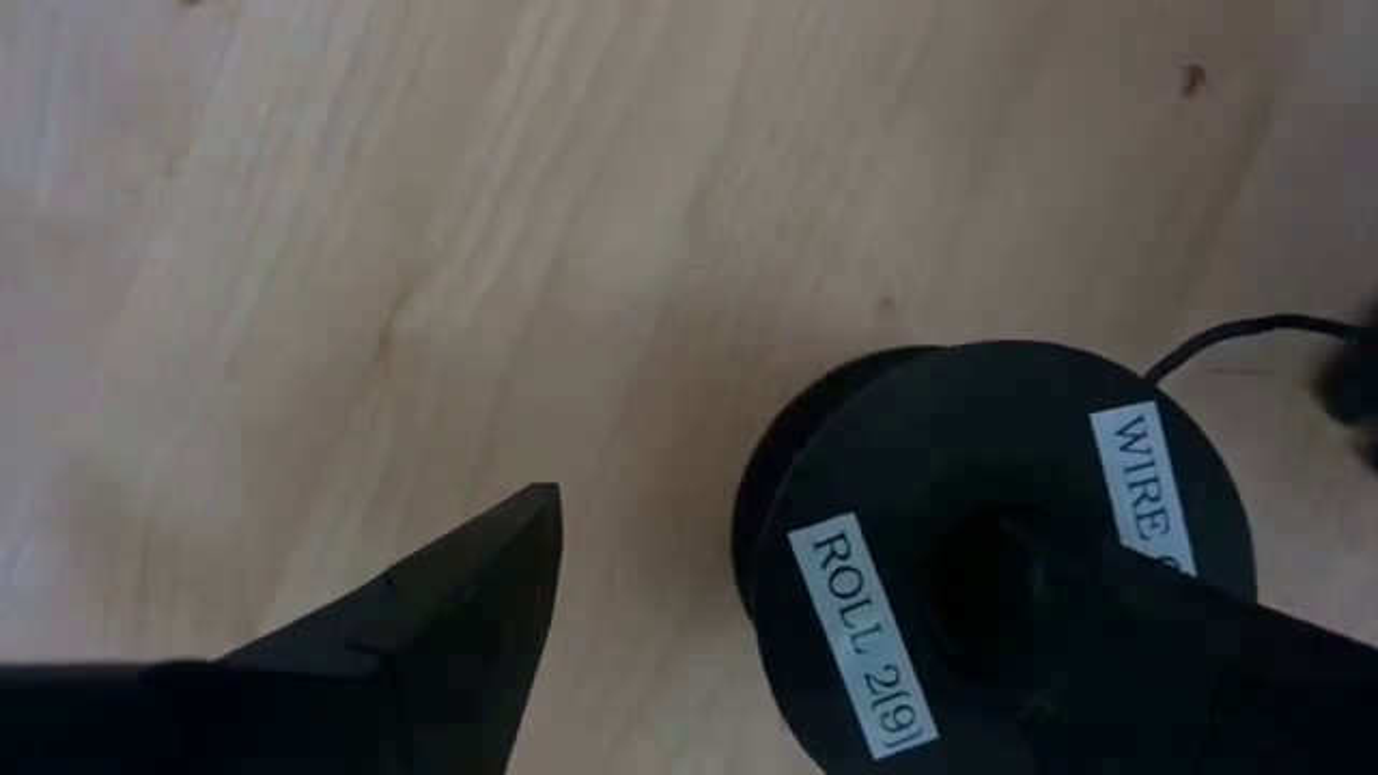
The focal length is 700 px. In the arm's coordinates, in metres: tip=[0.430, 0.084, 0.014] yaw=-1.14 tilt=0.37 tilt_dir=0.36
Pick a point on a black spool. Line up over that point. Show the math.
Black spool: pixel (982, 571)
Going straight down, the gripper lands at: (758, 514)
Offset right in the image ≈ 0.027 m
Offset up in the image ≈ -0.005 m
Image right, in the arm's axes = (cos(yaw), sin(yaw)) = (cos(-1.14), sin(-1.14)) = (0.418, -0.909)
Image up, in the arm's axes = (-sin(yaw), cos(yaw)) = (0.909, 0.418)
Move = offset right × image right + offset up × image up = 0.027 × (0.418, -0.909) + (-0.005) × (0.909, 0.418) = (0.007, -0.027) m
Target = tip + move = (0.430, 0.084) + (0.007, -0.027) = (0.437, 0.057) m
Distance to move = √(0.007² + (-0.027)²) = 0.028 m
Lined up to begin with (within 0.02 m)? 0.028 ≥ 0.02, so no
